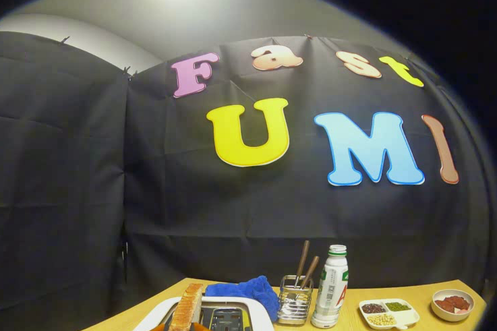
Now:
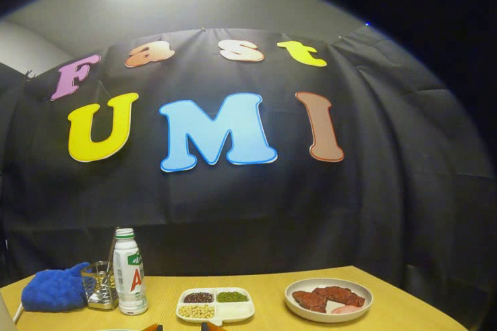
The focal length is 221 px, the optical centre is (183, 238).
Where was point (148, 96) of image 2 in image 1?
[294, 103]
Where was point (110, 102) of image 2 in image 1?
[256, 105]
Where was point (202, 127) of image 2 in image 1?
[361, 143]
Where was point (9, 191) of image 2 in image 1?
[137, 192]
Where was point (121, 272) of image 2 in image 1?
[333, 288]
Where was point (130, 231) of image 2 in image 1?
[343, 249]
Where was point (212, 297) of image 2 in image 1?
[384, 307]
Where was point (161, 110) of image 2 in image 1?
[316, 120]
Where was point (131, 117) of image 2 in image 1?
[286, 124]
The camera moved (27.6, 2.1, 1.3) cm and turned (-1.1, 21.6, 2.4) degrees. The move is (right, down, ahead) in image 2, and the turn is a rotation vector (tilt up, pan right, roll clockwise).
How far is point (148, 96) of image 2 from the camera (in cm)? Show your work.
Match in image 1: (294, 103)
Lens distortion: too large to triangulate
Depth by eye ≈ 63.8 cm
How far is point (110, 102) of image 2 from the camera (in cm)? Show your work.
Match in image 1: (256, 105)
Lens distortion: too large to triangulate
Depth by eye ≈ 66.7 cm
